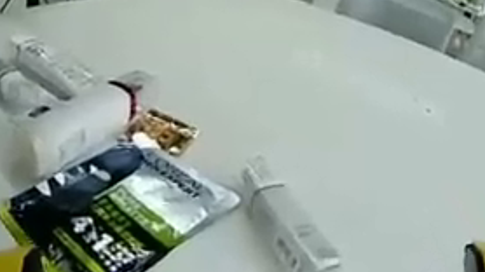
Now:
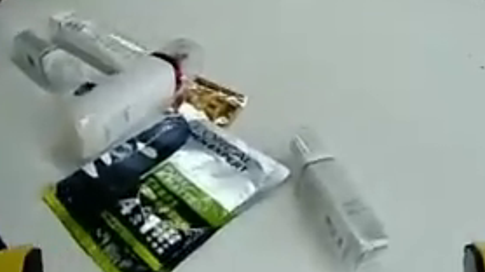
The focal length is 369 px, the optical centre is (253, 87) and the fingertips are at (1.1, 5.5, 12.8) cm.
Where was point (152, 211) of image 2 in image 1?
[105, 231]
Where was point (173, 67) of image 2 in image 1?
[129, 96]
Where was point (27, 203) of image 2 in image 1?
out of view
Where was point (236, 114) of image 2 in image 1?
[188, 144]
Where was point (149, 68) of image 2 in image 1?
[105, 96]
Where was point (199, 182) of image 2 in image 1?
[152, 205]
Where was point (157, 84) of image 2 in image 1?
[112, 112]
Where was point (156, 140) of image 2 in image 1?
[109, 164]
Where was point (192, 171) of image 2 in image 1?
[145, 195]
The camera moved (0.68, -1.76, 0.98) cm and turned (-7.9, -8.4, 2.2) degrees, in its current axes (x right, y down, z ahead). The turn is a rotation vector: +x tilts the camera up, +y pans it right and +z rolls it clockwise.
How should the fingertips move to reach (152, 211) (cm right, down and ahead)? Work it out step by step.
Same point in image 1: (105, 231)
Lens distortion: too large to triangulate
Depth by eye ≈ 23.9 cm
Right of the camera ≈ -7.0 cm
Down from the camera ≈ 8.6 cm
Offset = (right, down, depth) - fingertips = (-7.0, 8.6, 23.9) - (1.1, 5.5, 12.8) = (-8.1, 3.1, 11.1) cm
Between the fingers? no
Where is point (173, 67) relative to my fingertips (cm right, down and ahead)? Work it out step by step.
Same point in image 1: (129, 96)
Lens distortion: small
Without the rotation = (129, 96) rotated by (7.9, 8.4, -2.2) degrees = (186, 49)
Parallax in y = 49 - 67 = -18 px
Pixels from centre = 49 - 87 = -38 px
Depth = (focal length * move down - pixels from centre * move ahead) / parallax = (369 * (-1.76) - (-38) * 0.98) / (-18) = (-649.44 - (-37.24)) / (-18) = -612.2 / (-18) = 34.0 cm
Right of the camera = (x - centre x) * depth / focal length = (173 - 253) * 34.0 / 369 = -7.4 cm
Down from the camera = (y - centre y) * depth / focal length = (67 - 87) * 34.0 / 369 = -1.8 cm
Offset = (right, down, depth) - fingertips = (-7.4, -1.8, 34.0) - (1.1, 5.5, 12.8) = (-8.5, -7.3, 21.2) cm
Between the fingers? no
